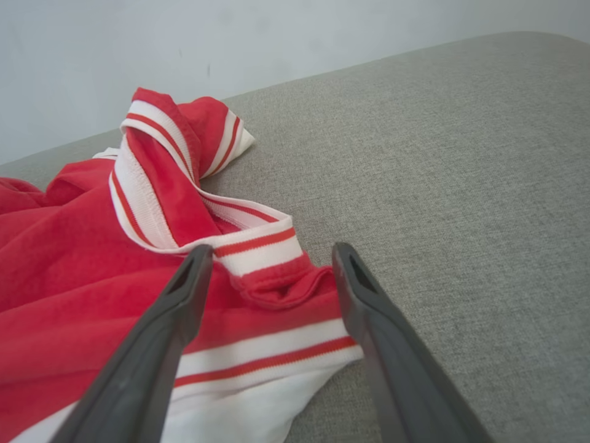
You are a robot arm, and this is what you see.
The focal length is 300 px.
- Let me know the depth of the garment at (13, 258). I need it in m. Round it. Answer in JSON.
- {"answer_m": 0.14}
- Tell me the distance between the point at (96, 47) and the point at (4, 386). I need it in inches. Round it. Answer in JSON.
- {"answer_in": 19}
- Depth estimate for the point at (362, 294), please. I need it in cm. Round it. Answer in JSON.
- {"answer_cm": 8}
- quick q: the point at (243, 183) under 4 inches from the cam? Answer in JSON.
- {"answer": false}
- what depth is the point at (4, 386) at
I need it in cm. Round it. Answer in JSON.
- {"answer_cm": 11}
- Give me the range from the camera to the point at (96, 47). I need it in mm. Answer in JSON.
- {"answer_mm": 415}
